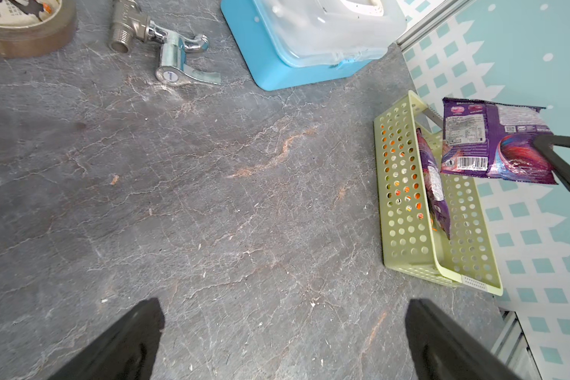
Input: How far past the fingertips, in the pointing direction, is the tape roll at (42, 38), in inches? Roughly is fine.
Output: 7 in
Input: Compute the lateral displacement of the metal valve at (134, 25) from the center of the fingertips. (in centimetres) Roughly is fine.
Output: left by 15 cm
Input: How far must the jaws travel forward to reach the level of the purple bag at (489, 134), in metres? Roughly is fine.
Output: 0.30 m
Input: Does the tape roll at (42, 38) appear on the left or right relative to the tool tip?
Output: left
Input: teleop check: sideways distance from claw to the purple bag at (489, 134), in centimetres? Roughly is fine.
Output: right by 31 cm
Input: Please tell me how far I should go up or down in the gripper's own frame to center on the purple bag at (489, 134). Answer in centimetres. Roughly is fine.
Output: down by 4 cm
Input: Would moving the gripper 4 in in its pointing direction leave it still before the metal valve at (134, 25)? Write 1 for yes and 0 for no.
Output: 1
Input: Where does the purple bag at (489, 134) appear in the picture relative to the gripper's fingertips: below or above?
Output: above
